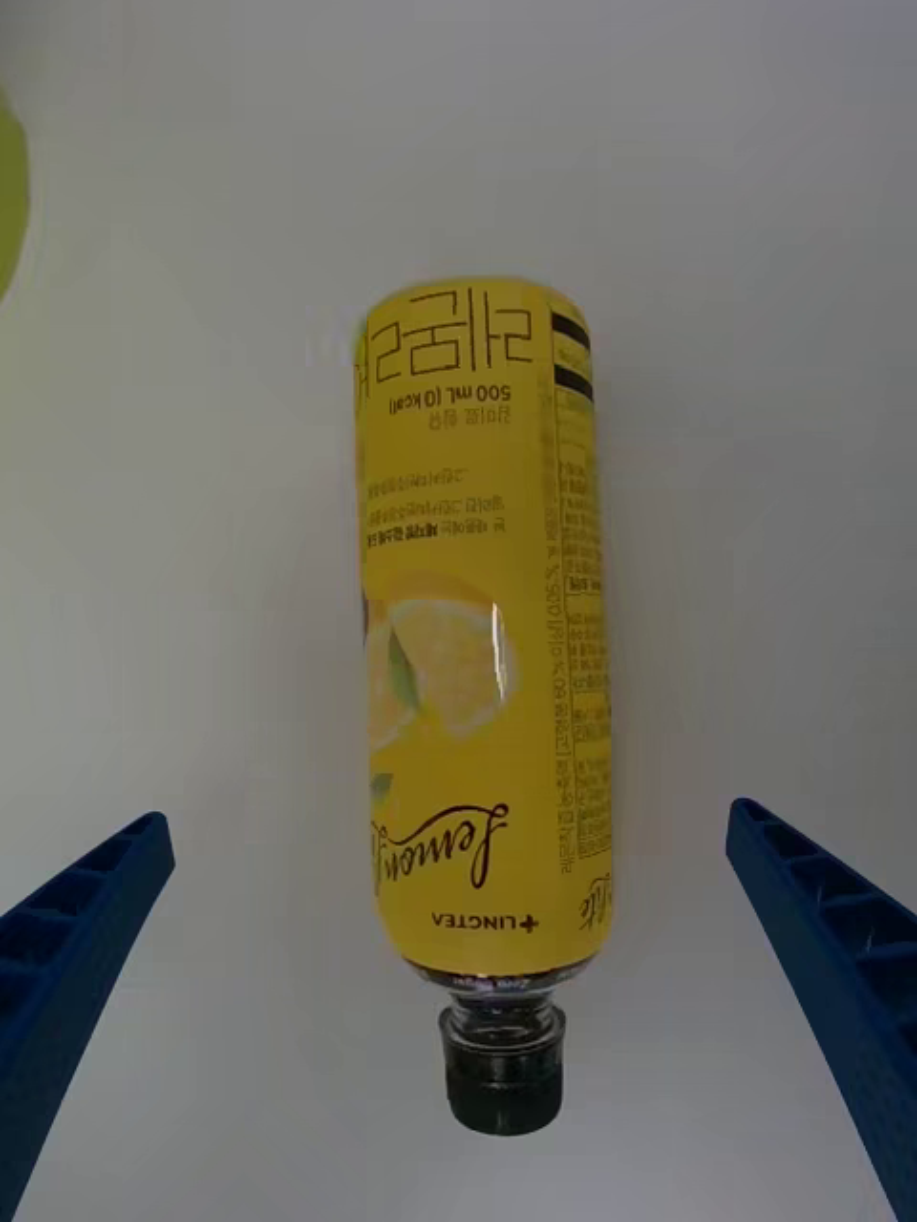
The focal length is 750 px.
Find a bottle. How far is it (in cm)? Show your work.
Pixel: (482, 545)
Edge pixels: (471, 279), (503, 1133)
Span in pixels = √((503 − 471)² + (1133 − 279)²) = 855 px
Physical span ≈ 20.2 cm
Distance = focal length × physical span ÷ span in pixels = 750 × 20.2 ÷ 855 = 17.7 cm
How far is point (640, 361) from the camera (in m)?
0.221
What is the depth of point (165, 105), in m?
0.267
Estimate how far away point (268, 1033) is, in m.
0.233
